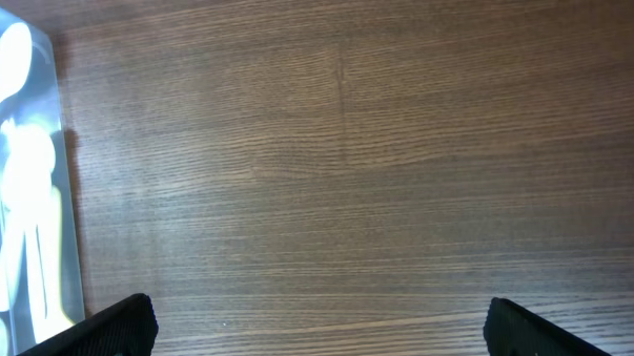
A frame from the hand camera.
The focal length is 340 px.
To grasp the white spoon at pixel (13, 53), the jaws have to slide left.
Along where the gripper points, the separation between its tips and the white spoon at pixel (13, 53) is 21.9 centimeters.
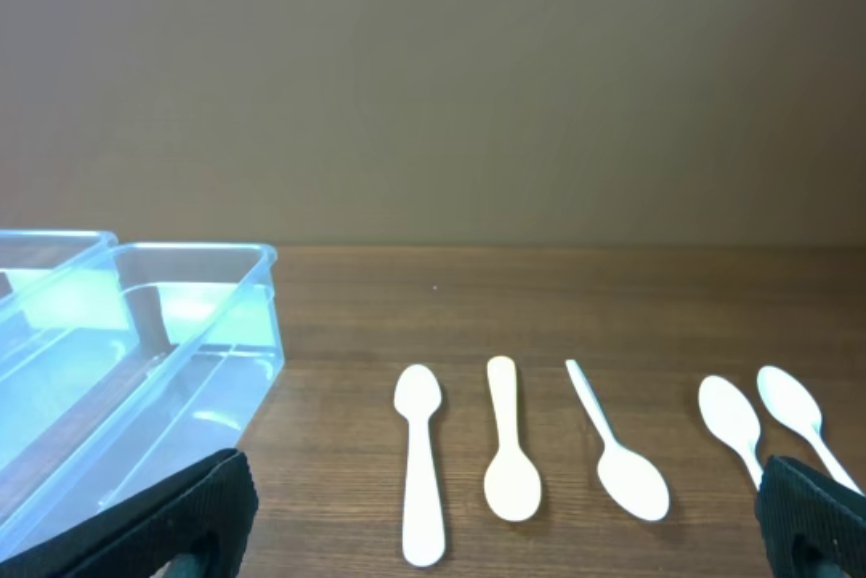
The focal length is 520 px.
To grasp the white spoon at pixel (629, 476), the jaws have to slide right.
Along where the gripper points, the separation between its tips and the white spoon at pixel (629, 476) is 17.3 centimeters.
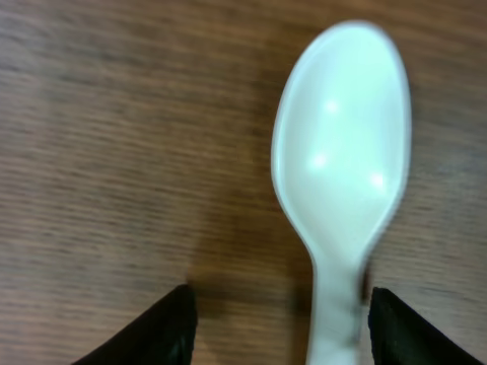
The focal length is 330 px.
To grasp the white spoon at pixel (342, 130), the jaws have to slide right.
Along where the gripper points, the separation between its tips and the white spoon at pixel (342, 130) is 1.3 centimeters.
